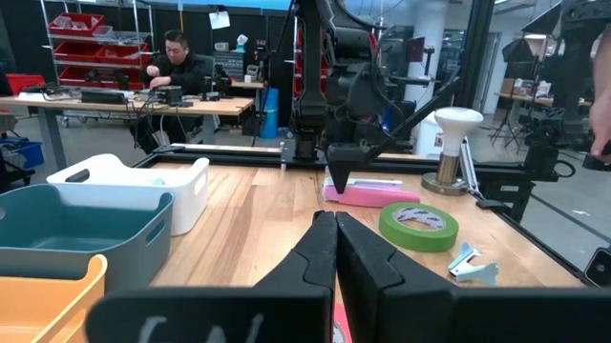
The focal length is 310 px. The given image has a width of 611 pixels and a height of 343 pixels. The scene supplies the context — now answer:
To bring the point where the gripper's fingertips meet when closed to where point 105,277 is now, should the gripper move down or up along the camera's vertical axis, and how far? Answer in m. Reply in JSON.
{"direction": "down", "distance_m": 0.073}

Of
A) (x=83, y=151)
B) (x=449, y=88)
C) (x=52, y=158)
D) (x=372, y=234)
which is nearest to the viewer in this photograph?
(x=372, y=234)

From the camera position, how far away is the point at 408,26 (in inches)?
147.78

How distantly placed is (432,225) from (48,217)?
543 mm

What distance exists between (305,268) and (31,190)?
47.6 cm

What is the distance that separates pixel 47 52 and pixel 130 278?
188.41 inches

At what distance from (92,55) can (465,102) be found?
4.466 m

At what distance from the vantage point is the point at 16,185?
2506 millimetres

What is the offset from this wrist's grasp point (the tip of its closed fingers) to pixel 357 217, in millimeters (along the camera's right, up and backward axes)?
(76, -56, -428)

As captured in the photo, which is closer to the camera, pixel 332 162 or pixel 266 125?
pixel 332 162

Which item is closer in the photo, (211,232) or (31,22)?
(211,232)

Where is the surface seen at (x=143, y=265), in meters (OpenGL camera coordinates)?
(-0.173, -0.096, -0.323)

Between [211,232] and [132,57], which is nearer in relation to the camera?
[211,232]

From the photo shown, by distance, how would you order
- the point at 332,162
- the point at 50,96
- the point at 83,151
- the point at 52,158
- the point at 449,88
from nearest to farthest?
the point at 332,162, the point at 449,88, the point at 50,96, the point at 52,158, the point at 83,151

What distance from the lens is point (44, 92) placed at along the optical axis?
204.2 centimetres

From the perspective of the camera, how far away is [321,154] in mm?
785

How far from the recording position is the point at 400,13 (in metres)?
3.757

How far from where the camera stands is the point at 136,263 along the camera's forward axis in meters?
0.310

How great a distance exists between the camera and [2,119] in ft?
7.760

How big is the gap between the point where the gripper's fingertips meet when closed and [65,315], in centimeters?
21.3

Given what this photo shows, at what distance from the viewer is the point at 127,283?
304 mm

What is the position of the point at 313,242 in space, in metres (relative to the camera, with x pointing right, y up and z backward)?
(0.001, -0.017, -0.079)

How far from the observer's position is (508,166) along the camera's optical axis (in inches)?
30.11

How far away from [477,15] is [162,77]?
222.0 cm

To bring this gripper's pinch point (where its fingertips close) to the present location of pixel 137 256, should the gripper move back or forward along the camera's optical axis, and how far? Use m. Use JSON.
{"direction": "forward", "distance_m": 0.199}

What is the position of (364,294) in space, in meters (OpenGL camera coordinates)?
(0.013, -0.027, -0.069)

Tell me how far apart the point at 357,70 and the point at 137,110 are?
1.870m
